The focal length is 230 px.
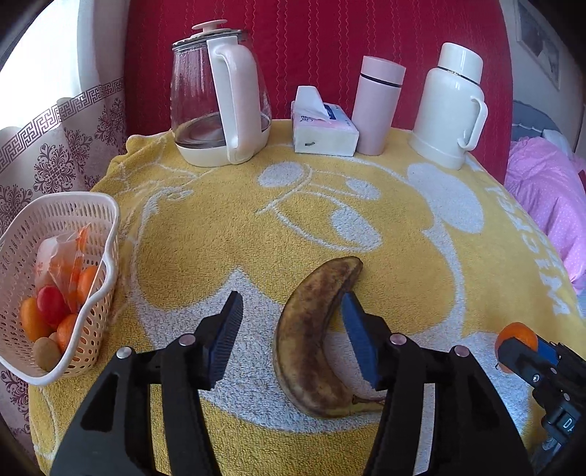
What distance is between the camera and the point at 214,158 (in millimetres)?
279

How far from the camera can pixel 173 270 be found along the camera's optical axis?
0.167 meters

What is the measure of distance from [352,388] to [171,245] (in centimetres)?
18.4

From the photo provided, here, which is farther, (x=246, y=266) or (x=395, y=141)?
(x=395, y=141)

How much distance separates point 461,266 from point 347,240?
12.8 cm

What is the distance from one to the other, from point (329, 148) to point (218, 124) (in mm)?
159

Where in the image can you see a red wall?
(329, 44)

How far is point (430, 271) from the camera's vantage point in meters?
0.178

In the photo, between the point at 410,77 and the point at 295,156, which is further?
the point at 410,77

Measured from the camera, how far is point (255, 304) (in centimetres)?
15.6

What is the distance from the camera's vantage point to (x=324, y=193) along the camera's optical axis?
233mm

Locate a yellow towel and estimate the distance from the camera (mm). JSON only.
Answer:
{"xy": [205, 234], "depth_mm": 194}

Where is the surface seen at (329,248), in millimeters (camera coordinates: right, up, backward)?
(34, -7, -194)

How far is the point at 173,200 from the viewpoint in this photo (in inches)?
8.74

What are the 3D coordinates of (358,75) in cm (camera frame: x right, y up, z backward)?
(22.2, 54.0, -57.5)

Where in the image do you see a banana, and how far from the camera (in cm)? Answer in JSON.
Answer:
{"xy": [314, 329], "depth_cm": 12.2}

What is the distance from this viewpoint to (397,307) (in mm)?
155

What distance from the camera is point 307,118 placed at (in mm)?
288

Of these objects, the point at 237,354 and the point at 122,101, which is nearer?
the point at 237,354

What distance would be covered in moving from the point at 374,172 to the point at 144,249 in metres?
0.284
